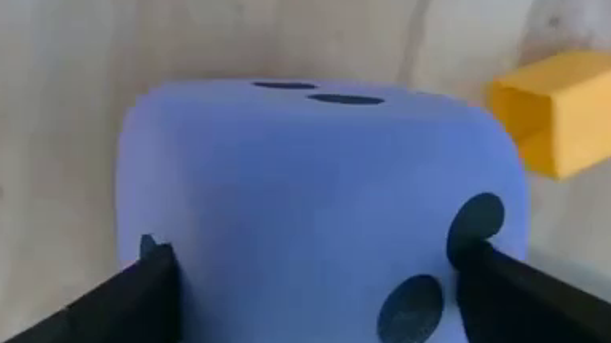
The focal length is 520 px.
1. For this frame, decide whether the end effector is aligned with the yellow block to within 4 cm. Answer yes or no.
no
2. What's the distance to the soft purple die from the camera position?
8 cm
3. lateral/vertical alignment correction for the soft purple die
0 cm to the left, 3 cm up
